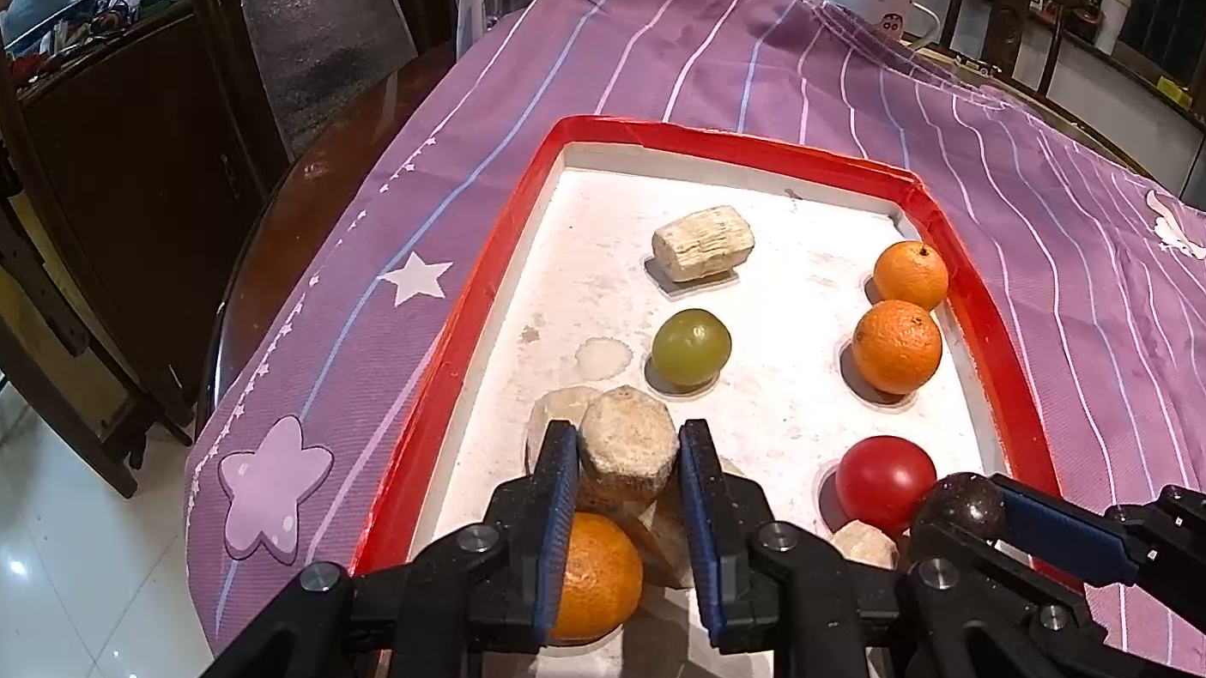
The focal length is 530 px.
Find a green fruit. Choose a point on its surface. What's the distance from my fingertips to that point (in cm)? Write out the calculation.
Where the fingertips would meet: pixel (627, 436), depth ≈ 13.1 cm
Green fruit: pixel (692, 349), depth ≈ 17.3 cm
Forward = object depth − fingertip depth = 17.3 − 13.1 = 4.2 cm
Right of the fingertips ≈ 2.1 cm
Down from the fingertips ≈ -1.8 cm
Distance = √(forward² + right² + down²) = √(4.2² + 2.1² + (-1.8)²) = 5.0 cm
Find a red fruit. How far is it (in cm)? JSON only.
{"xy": [885, 478], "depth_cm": 13.3}
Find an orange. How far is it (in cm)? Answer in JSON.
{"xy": [597, 577], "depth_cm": 11.1}
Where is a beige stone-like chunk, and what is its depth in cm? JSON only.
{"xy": [629, 448], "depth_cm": 11.0}
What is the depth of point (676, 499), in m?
0.121
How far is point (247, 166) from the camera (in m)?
0.481
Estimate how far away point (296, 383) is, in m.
0.182
